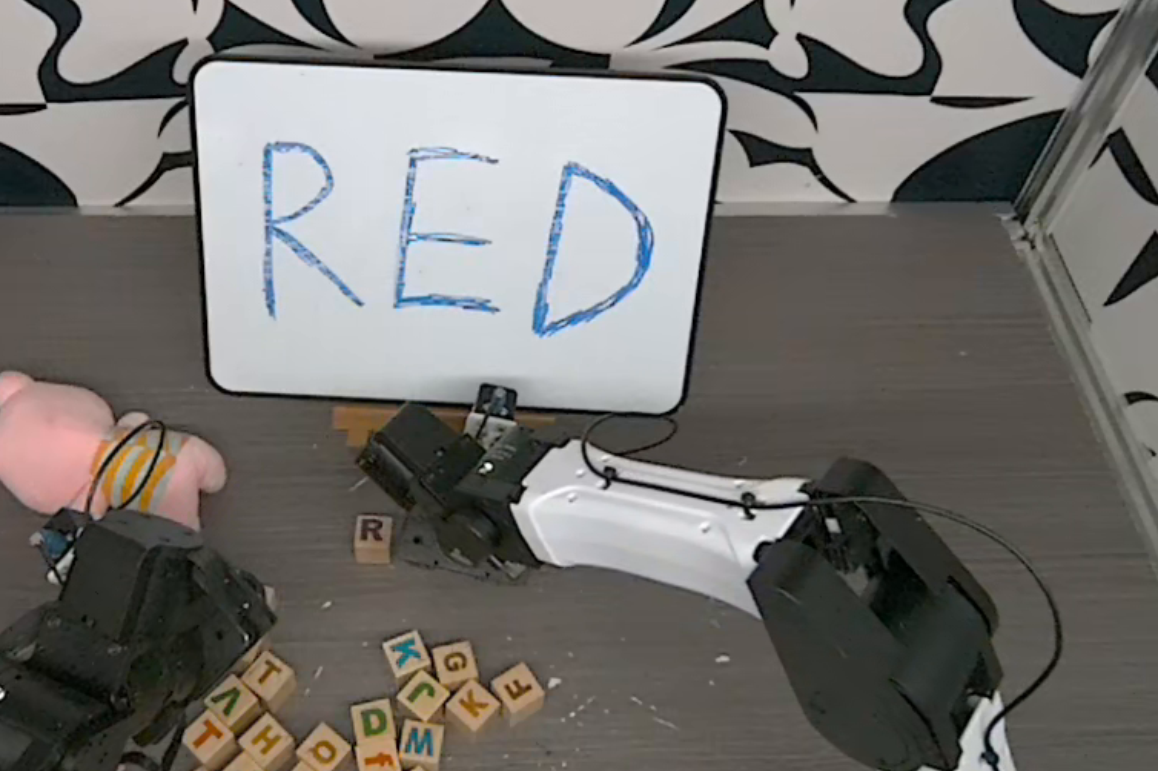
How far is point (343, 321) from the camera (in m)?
0.98
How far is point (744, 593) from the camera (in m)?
0.55
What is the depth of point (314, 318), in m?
0.98
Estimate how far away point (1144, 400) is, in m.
1.10
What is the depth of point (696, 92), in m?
0.89
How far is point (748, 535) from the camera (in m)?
0.58
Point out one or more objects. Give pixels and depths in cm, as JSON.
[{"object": "wooden block letter F", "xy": [518, 688], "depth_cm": 87.8}, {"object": "wooden block teal K", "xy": [406, 651], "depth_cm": 89.8}, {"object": "wooden block letter D", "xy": [375, 724], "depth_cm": 86.2}, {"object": "pink plush bear toy", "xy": [46, 436], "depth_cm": 95.7}, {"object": "wooden block brown K", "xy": [473, 704], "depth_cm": 87.2}, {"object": "wooden block letter J", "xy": [421, 696], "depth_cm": 87.7}]
